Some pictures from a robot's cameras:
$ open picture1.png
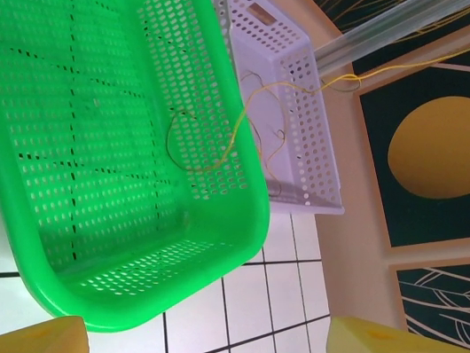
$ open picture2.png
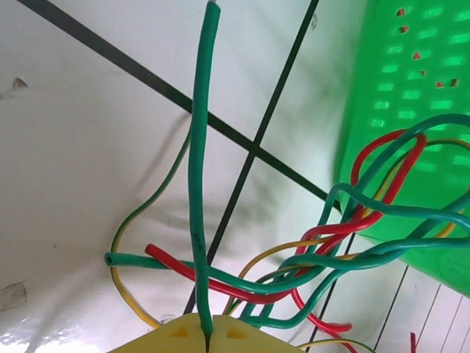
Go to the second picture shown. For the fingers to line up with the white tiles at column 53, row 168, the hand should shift 4.0 cm to the left.
